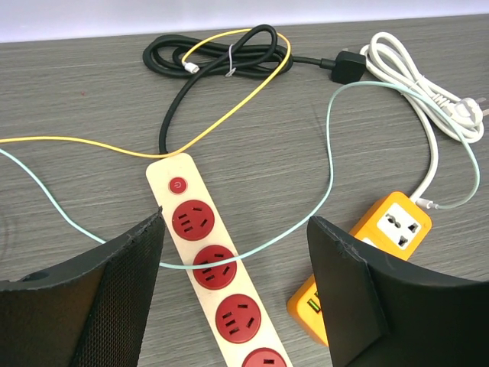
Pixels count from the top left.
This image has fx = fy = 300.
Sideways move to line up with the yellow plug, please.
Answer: 14.4 cm to the right
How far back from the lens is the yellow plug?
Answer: 28.0 cm
